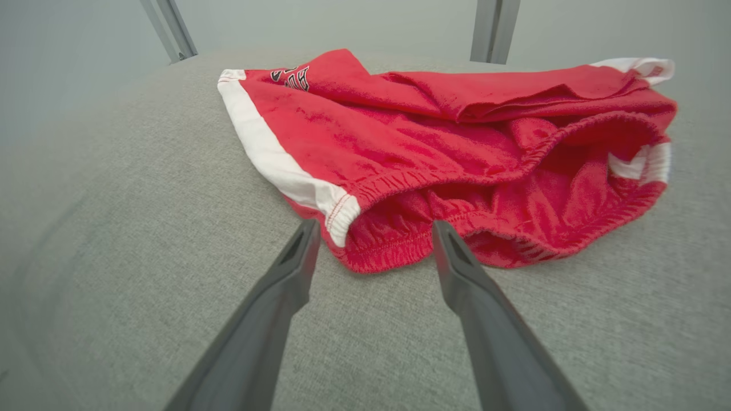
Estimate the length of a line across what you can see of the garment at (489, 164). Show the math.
Physical size ≈ 23.6 cm
Edges: (250, 158), (668, 170)
Size in pixels = √((668 − 250)² + (170 − 158)²) = 418 px
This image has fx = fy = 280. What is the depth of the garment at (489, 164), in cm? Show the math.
Distance from the camera = focal length × physical size / size in pixels = 280 × 23.6 / 418 = 15.8 cm
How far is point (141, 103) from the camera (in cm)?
36.0
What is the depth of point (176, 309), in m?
0.16
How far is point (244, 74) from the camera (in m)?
0.33
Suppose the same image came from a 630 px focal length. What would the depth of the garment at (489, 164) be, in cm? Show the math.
Distance from the camera = focal length × physical size / size in pixels = 630 × 23.6 / 418 = 35.6 cm
